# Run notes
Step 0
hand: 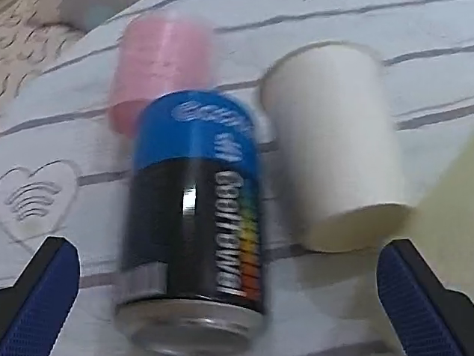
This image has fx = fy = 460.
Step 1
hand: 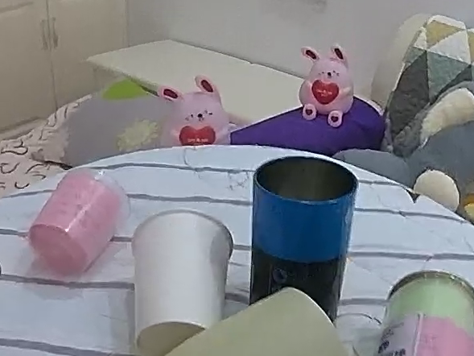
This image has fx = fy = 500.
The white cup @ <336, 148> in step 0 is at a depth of 8 inches.
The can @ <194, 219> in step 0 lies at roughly 7 inches from the camera.
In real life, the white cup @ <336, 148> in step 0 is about 4 inches long.
